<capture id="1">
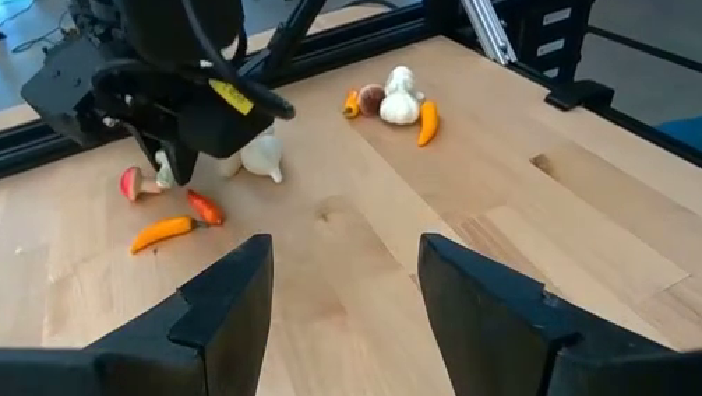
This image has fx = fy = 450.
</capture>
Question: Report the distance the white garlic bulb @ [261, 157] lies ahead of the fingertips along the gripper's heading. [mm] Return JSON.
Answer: {"estimate_mm": 267}

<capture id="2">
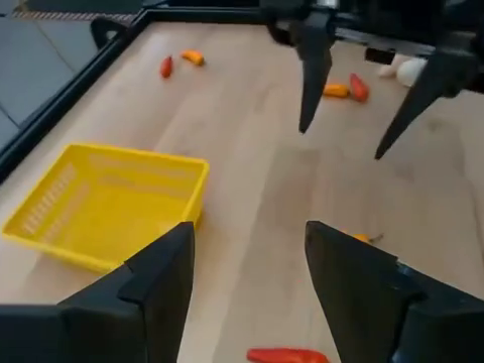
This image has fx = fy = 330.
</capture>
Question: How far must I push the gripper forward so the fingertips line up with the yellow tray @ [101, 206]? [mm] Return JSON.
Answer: {"estimate_mm": 215}

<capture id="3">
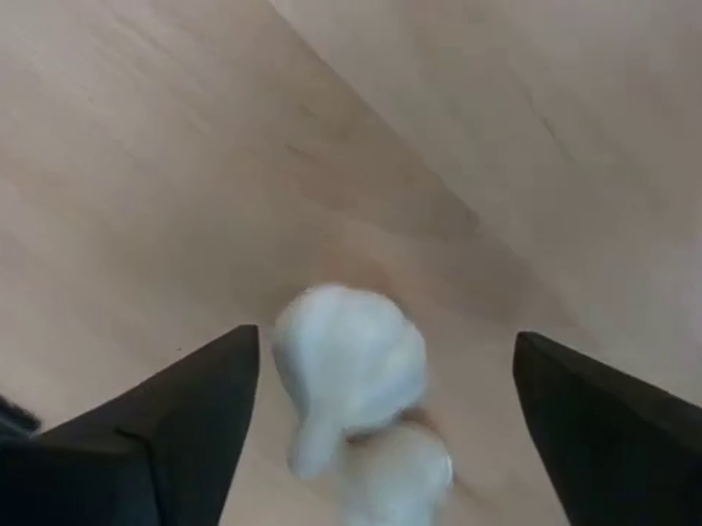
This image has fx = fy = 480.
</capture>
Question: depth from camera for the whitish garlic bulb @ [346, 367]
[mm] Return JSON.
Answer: {"estimate_mm": 101}

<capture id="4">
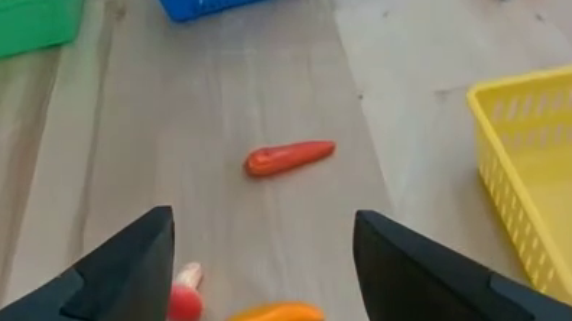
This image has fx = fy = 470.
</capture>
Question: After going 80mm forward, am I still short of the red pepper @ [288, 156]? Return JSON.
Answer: {"estimate": true}

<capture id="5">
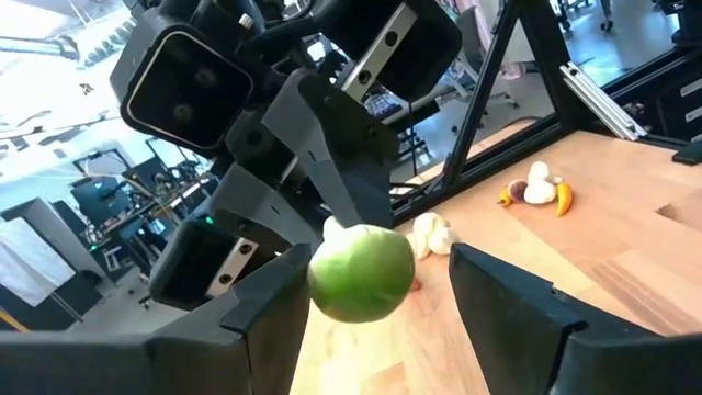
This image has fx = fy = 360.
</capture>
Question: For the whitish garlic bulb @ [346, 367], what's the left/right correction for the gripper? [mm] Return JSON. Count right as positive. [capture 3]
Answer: {"right_mm": -11}

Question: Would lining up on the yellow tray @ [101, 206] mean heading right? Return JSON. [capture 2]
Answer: {"estimate": false}

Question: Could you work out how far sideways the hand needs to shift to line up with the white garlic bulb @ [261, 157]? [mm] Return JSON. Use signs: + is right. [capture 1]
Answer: {"right_mm": -51}

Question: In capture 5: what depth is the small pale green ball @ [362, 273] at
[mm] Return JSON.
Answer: {"estimate_mm": 90}

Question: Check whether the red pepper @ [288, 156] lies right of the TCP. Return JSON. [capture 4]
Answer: {"estimate": true}

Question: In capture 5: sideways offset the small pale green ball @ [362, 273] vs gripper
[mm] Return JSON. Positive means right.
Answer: {"right_mm": -8}

